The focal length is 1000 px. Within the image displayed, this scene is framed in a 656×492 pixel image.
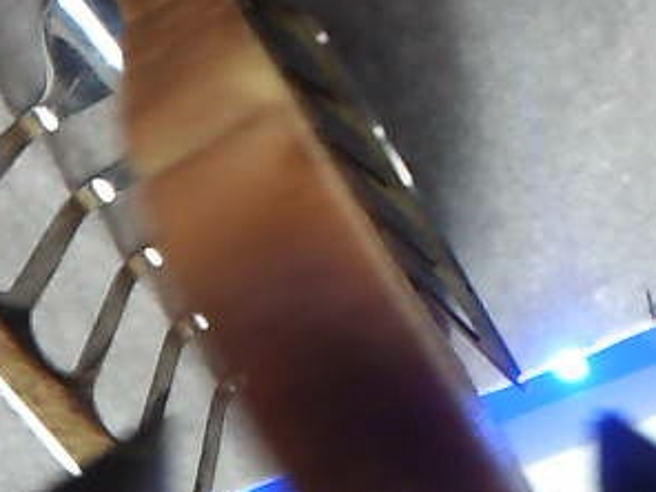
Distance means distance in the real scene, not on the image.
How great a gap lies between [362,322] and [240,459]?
171 millimetres

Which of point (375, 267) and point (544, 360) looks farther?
point (544, 360)

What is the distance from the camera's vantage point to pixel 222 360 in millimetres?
91

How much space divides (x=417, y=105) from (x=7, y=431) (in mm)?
121

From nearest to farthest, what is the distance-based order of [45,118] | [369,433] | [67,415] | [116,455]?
[369,433] < [116,455] < [67,415] < [45,118]

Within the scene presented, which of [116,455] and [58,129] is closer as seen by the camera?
[116,455]

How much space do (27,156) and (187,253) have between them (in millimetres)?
136

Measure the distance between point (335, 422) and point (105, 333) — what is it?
15.0 centimetres

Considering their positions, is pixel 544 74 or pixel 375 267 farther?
pixel 544 74

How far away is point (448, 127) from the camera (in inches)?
8.87

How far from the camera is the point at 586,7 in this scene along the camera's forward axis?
0.219 m

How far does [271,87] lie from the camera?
9.9cm

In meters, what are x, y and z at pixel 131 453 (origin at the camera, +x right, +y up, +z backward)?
(-0.023, -0.024, -0.119)

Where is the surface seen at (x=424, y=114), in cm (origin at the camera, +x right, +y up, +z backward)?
(2.2, 2.9, -22.3)

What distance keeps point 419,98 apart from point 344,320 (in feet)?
0.457

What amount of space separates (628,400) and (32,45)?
0.572ft

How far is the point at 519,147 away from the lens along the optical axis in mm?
229

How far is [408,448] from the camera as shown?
0.290 feet

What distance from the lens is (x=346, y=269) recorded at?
0.090 m

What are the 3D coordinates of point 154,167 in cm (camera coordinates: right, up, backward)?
(-1.6, 0.7, -9.5)

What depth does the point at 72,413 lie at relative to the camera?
17.3cm

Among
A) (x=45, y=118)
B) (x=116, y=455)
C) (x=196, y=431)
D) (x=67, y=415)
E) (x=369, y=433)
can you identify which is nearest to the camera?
(x=369, y=433)

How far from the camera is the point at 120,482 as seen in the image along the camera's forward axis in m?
0.111
